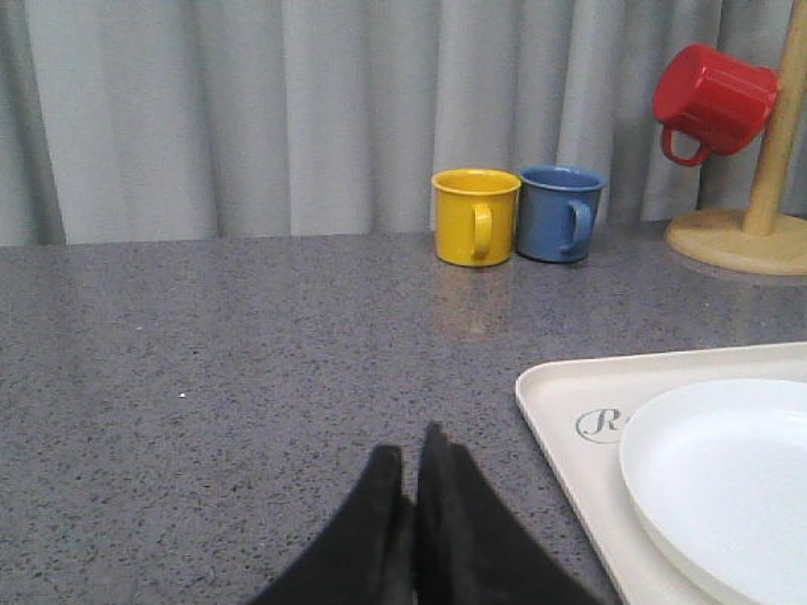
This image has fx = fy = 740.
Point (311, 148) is 8.1 cm above the table.
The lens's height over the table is 23.0 cm.
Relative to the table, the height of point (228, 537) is 0.0 cm.
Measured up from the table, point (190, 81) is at 13.9 cm.
